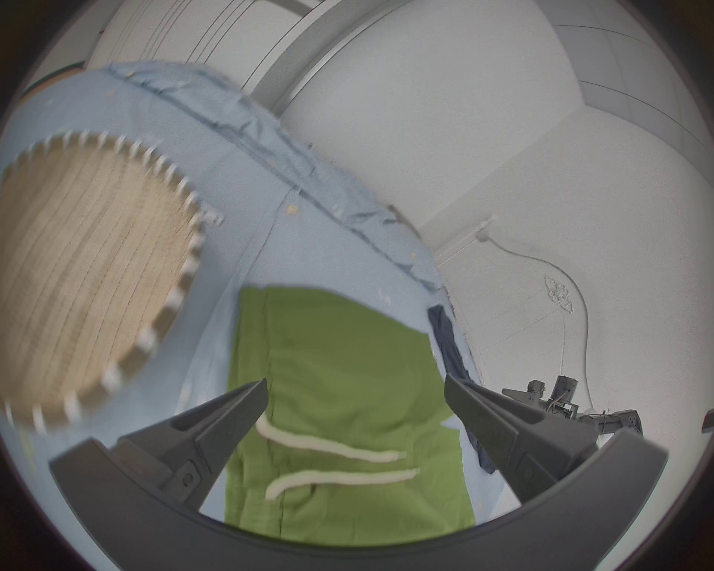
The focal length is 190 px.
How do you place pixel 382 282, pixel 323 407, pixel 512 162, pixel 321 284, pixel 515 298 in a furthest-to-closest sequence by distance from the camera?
pixel 512 162, pixel 515 298, pixel 382 282, pixel 321 284, pixel 323 407

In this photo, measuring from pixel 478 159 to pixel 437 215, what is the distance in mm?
632

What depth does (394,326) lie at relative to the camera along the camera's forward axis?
16.59 inches

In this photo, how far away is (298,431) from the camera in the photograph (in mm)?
144

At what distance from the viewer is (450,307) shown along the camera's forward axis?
1.05 meters

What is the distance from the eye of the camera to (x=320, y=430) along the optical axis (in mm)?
159

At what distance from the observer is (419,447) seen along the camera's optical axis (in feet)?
0.85

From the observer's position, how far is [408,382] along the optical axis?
11.65 inches

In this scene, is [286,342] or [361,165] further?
[361,165]

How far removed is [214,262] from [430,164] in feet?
5.58

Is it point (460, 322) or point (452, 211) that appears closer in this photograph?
point (460, 322)

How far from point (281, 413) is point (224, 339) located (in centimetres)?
9.0

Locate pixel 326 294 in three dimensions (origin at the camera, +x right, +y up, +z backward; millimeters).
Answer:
(-48, -13, -302)

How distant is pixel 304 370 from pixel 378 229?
0.55 metres

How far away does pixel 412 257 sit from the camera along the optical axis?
749 mm

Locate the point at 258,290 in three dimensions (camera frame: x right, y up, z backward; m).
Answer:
(-0.112, -0.006, -0.206)

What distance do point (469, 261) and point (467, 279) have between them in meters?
0.13

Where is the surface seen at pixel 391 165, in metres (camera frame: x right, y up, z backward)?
(0.274, 0.947, -1.365)

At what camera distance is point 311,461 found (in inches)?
5.31

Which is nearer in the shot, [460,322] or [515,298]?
[515,298]

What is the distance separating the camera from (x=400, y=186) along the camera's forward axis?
4.914 feet

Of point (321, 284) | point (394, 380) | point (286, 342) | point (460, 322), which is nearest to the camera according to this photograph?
point (286, 342)
